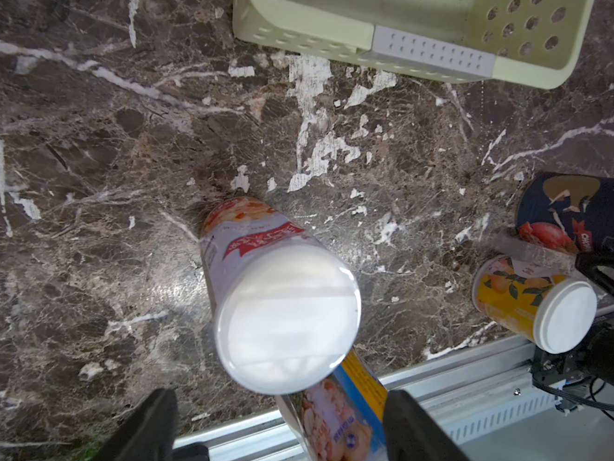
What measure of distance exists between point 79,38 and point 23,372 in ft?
0.696

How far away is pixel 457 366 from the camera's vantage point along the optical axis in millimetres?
378

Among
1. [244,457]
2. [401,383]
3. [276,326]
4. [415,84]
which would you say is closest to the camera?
[276,326]

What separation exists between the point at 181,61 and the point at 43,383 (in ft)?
0.766

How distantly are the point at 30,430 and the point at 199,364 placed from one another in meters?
0.126

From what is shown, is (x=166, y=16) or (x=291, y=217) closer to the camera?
(x=166, y=16)

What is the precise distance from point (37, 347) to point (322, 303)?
0.691 feet

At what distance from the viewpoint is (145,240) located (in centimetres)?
21.3

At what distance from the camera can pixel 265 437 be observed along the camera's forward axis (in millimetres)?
296

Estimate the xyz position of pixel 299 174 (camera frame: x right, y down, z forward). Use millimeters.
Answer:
(-7, -41, 245)

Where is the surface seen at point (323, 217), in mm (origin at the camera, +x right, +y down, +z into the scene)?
(13, -10, 263)

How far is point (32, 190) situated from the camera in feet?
0.590

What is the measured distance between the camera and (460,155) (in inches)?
11.84

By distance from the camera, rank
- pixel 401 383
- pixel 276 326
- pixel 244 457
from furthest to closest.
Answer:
pixel 401 383 → pixel 244 457 → pixel 276 326

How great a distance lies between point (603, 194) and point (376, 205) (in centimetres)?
19.7

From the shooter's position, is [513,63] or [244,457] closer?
[513,63]

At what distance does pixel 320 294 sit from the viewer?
0.436ft

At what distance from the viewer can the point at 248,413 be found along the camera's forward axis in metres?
0.283

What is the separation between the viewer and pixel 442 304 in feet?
1.123

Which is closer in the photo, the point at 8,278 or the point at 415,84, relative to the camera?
the point at 8,278

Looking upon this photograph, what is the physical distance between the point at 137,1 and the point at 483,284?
37.2 centimetres

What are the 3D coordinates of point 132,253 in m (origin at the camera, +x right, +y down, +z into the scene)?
(-0.124, 0.016, 0.211)

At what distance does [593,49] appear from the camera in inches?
13.08
